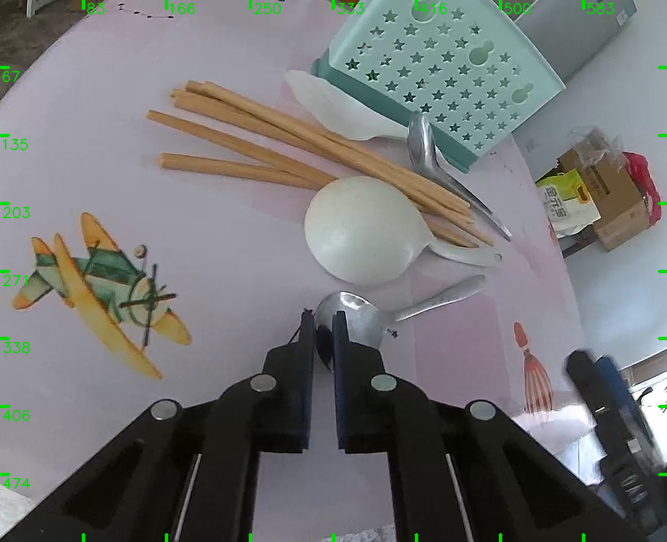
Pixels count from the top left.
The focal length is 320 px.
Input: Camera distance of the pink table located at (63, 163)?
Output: Approximately 3.8in.
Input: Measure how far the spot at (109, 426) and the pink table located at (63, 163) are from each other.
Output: Approximately 4.3in.
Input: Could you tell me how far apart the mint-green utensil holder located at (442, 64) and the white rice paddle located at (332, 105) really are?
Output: Approximately 3.6in.
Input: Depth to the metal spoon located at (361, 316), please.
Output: Approximately 5.6in.
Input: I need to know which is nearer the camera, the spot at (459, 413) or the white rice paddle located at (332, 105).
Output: The spot at (459, 413).
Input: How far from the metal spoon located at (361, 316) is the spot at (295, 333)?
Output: Approximately 1.3in.
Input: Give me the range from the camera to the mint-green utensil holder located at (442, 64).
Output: Approximately 7.6in.
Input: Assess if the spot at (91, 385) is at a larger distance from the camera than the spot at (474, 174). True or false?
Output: False.
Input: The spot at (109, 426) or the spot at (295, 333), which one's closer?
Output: The spot at (109, 426).
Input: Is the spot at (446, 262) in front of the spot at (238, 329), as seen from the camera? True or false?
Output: False.
